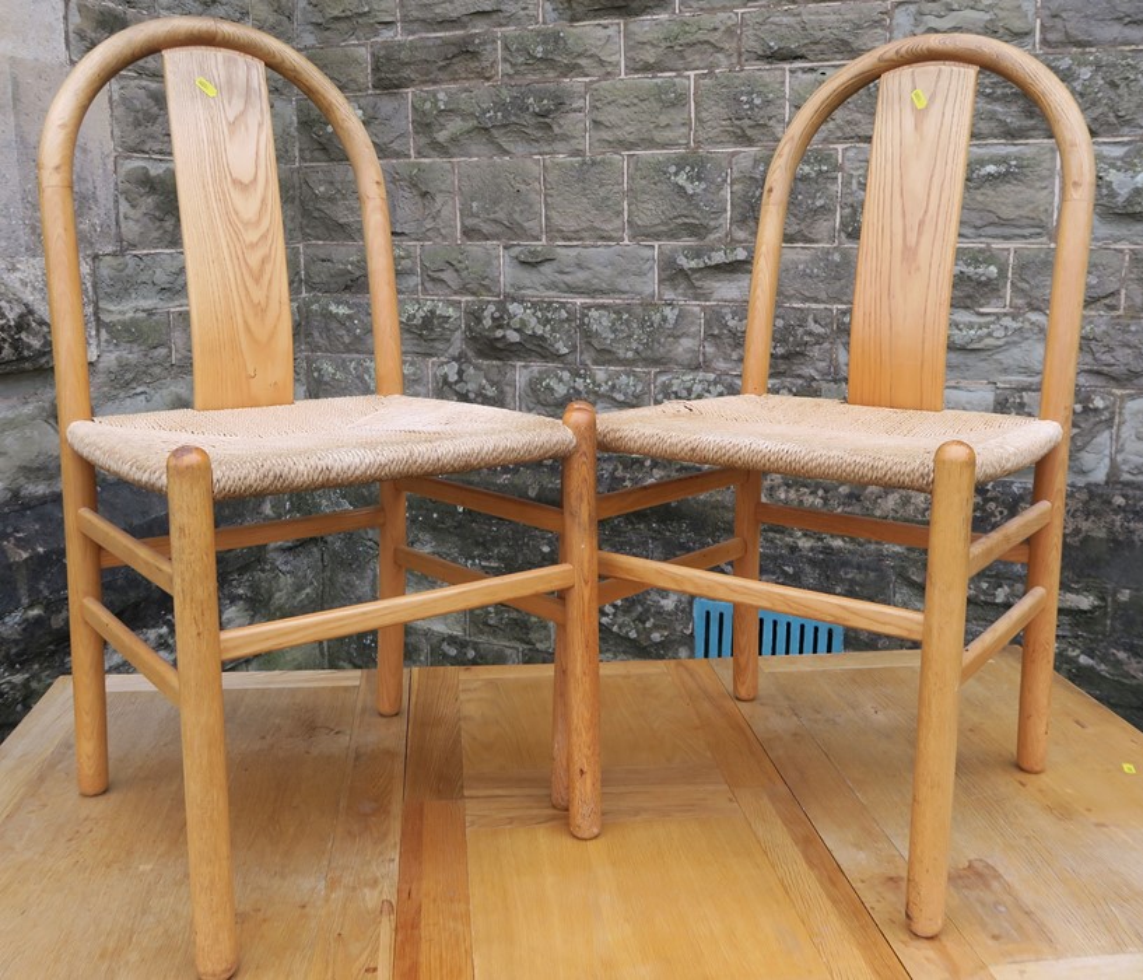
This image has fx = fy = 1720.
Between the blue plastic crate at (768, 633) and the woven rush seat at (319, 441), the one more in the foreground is the woven rush seat.
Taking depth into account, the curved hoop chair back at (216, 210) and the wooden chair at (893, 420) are 0.76 meters apart.
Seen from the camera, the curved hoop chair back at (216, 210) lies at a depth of 1.85 meters.
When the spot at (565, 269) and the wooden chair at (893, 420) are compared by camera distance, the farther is the spot at (565, 269).
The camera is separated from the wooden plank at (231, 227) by 1.86 meters.
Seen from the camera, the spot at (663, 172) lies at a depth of 2.42 meters.
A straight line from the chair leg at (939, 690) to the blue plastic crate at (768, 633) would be 0.95 meters long.
